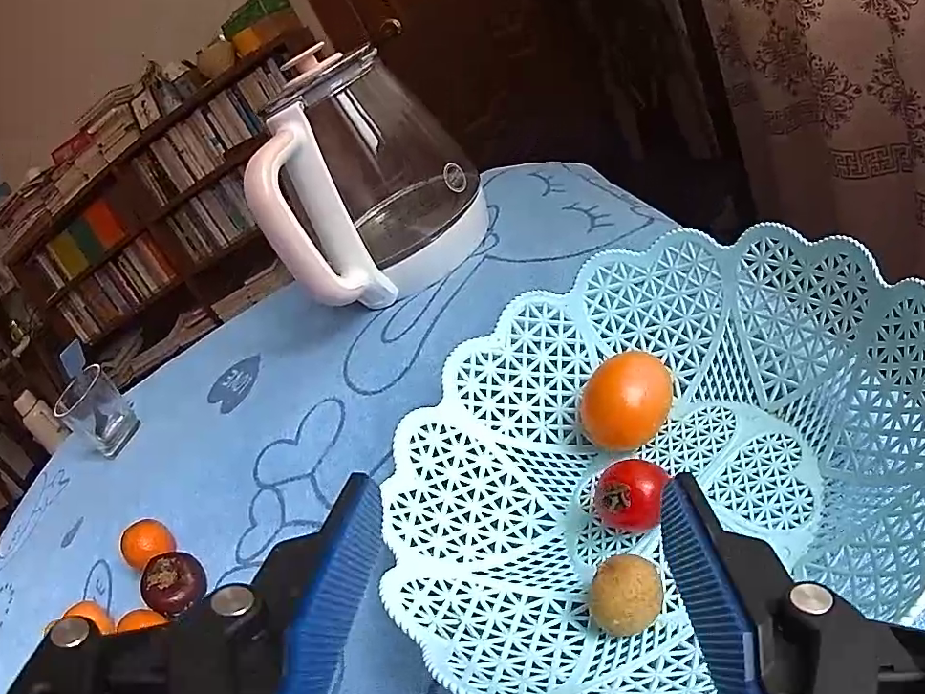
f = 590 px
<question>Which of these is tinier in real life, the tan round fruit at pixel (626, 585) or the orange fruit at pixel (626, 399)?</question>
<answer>tan round fruit</answer>
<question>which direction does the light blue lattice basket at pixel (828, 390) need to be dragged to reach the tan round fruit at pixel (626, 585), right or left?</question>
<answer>left</answer>
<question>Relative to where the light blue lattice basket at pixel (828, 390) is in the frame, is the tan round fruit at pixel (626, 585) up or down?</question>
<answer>down</answer>
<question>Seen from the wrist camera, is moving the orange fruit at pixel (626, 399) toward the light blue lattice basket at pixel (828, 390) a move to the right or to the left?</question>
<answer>right</answer>
